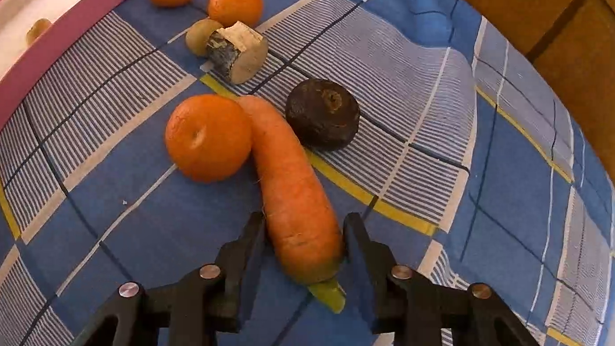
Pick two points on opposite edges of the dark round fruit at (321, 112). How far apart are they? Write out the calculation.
Real size ≈ 4.3 cm
Edges: (295, 86), (350, 142)
Apparent size = sqrt((350 - 295)^2 + (142 - 86)^2) = 78 px
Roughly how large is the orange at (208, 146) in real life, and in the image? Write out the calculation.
Real size ≈ 4.0 cm
Edges: (208, 93), (208, 182)
Apparent size = 182 - 93 = 89 px
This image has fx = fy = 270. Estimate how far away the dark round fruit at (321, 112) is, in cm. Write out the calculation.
Distance = focal length * real size / apparent size = 270 * 4.3 / 78 = 14.9 cm
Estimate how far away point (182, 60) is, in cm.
16.4
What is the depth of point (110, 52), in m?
0.152
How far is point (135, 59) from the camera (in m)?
0.155
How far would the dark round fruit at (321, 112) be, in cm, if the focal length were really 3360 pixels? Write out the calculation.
Distance = focal length * real size / apparent size = 3360 * 4.3 / 78 = 185.2 cm
